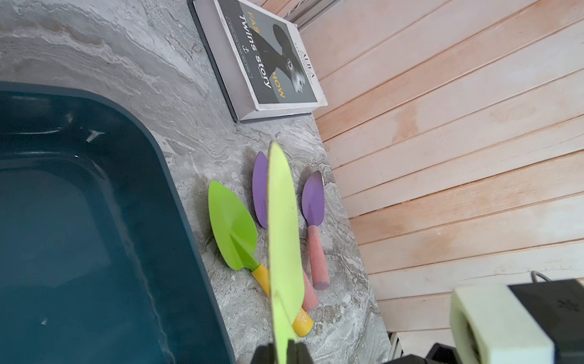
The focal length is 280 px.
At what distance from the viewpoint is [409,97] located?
1.972 feet

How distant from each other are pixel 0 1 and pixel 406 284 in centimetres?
74.5

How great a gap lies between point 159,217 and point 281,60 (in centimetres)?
36.0

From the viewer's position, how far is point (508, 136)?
538mm

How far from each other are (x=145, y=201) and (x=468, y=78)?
59.2 centimetres

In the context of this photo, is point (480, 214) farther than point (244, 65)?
Yes

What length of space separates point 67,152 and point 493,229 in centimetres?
67.8

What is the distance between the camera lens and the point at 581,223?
50.9cm

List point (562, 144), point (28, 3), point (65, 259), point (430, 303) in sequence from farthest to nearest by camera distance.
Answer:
point (430, 303), point (562, 144), point (28, 3), point (65, 259)

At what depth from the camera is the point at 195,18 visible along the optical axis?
0.393 m

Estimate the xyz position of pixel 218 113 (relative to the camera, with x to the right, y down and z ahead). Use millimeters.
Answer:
(-99, -85, 376)

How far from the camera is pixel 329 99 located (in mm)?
675

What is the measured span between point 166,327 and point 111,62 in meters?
0.238

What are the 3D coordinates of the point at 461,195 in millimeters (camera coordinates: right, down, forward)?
(340, 27, 583)

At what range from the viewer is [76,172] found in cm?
21.1

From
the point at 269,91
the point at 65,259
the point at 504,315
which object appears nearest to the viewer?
the point at 504,315

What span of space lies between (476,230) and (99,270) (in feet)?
2.092

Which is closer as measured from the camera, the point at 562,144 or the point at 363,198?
the point at 562,144

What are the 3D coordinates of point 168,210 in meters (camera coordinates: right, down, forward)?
(-0.094, 0.021, 0.209)

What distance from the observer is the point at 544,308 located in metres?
0.108

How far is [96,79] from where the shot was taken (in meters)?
0.254

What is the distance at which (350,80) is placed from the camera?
0.649m

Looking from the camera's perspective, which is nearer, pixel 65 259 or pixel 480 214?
pixel 65 259
